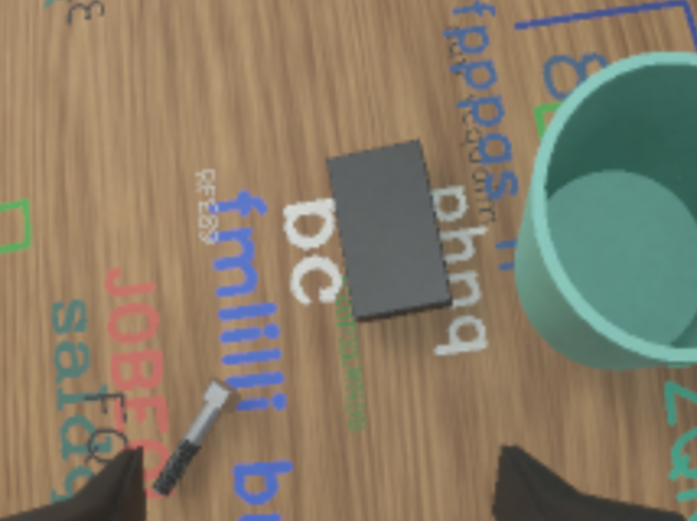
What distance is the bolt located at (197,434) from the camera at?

0.277 m

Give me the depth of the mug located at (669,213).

0.267 m

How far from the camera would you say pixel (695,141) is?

0.219 m

